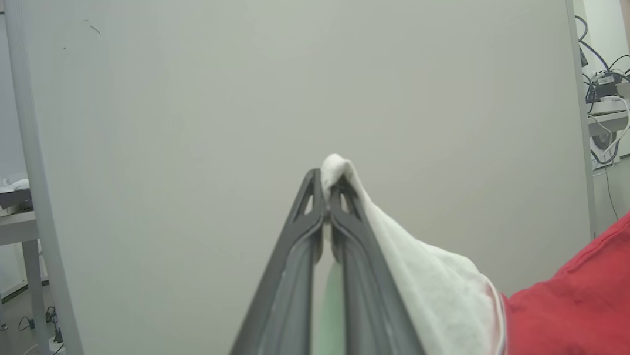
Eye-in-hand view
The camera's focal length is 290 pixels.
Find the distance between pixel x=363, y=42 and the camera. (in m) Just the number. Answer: 0.440
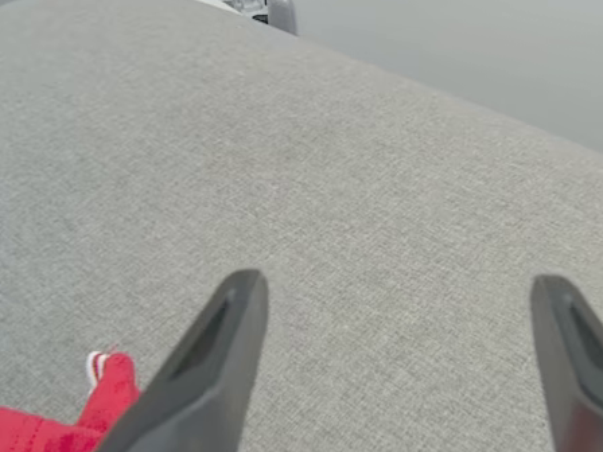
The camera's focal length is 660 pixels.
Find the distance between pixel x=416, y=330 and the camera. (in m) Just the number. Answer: 0.286
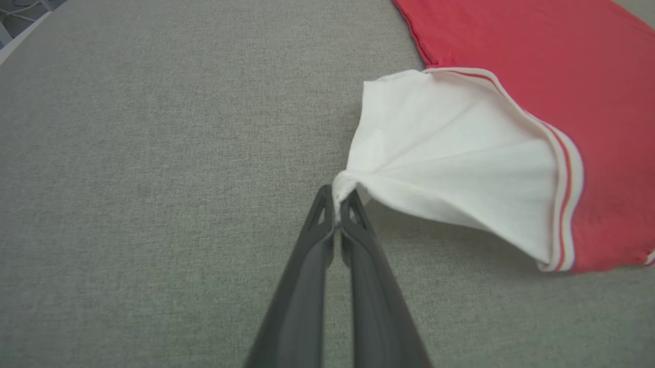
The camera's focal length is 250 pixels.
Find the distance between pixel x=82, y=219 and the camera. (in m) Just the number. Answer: 0.139
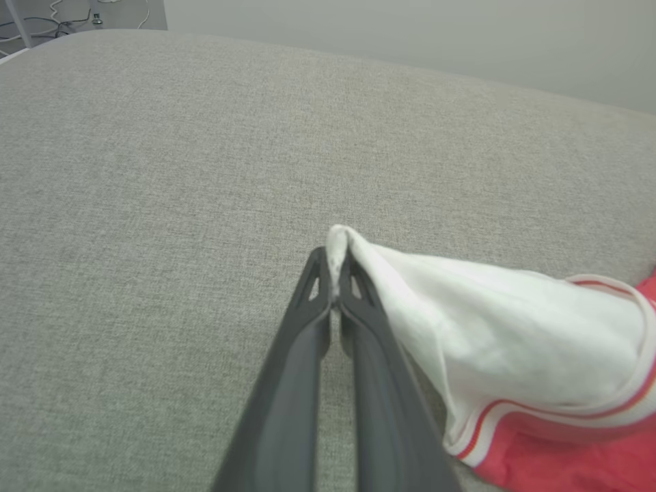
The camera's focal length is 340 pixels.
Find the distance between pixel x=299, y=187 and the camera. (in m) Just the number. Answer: 0.208
